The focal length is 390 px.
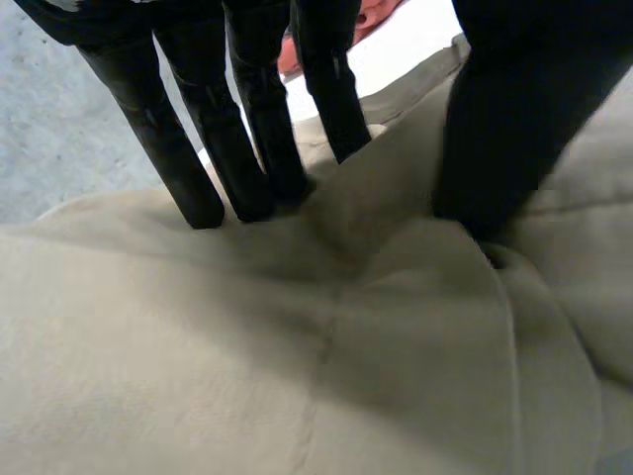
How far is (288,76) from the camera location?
58.7cm

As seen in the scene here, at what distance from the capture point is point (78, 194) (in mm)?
559

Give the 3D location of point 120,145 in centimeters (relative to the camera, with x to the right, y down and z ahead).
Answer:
(-31.4, -15.1, 61.3)

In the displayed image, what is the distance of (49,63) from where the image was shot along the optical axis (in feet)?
1.824

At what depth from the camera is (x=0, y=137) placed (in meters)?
0.503

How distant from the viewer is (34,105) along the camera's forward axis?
0.535 meters

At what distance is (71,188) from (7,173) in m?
0.074

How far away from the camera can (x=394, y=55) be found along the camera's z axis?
355 mm

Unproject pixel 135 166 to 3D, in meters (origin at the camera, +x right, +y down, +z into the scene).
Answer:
(-0.294, -0.120, 0.627)

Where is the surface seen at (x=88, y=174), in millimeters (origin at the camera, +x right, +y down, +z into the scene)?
(-341, -99, 574)

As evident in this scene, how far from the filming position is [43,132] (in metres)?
0.538

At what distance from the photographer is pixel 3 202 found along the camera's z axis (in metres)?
0.495

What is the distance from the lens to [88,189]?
0.570 metres
